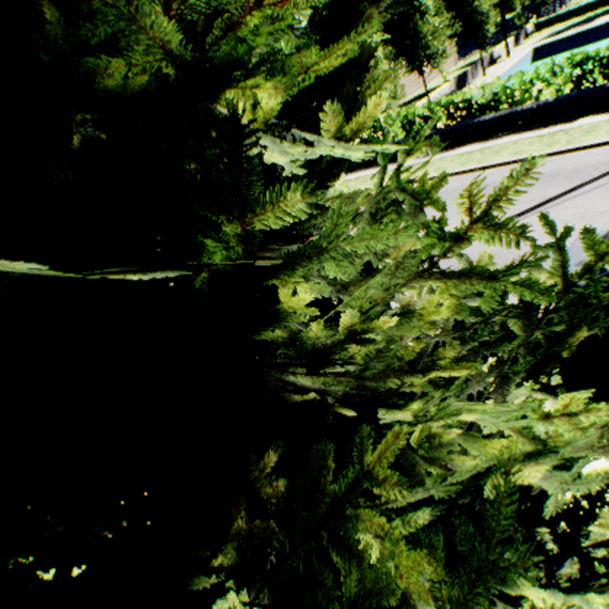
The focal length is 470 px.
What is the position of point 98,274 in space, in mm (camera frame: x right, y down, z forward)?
(-449, -63, 1031)

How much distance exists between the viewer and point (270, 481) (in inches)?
63.8

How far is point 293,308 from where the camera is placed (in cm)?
156

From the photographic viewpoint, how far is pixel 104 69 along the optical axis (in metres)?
1.15

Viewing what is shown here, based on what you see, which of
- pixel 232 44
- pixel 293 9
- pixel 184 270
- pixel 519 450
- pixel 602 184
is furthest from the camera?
pixel 602 184

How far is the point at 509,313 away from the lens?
104 inches

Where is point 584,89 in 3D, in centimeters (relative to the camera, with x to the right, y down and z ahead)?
(916, -698, 1527)

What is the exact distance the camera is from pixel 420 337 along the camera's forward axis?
251 cm

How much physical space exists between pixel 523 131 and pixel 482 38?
17434mm

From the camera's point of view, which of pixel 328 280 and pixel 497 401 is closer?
pixel 497 401

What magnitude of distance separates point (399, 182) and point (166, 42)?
6.02ft

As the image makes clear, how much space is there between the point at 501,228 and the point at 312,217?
0.81m

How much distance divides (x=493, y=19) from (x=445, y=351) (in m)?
33.7

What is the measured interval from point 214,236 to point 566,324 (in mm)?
2133

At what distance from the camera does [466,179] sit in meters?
14.8

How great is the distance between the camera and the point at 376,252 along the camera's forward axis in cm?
277

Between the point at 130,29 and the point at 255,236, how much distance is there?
0.53m

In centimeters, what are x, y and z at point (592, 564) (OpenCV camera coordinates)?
(125, 113, 196)

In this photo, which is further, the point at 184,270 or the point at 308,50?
the point at 308,50

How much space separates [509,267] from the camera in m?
2.03

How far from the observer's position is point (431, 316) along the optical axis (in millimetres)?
2180

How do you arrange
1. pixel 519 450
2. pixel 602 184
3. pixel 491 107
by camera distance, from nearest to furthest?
pixel 519 450 < pixel 602 184 < pixel 491 107
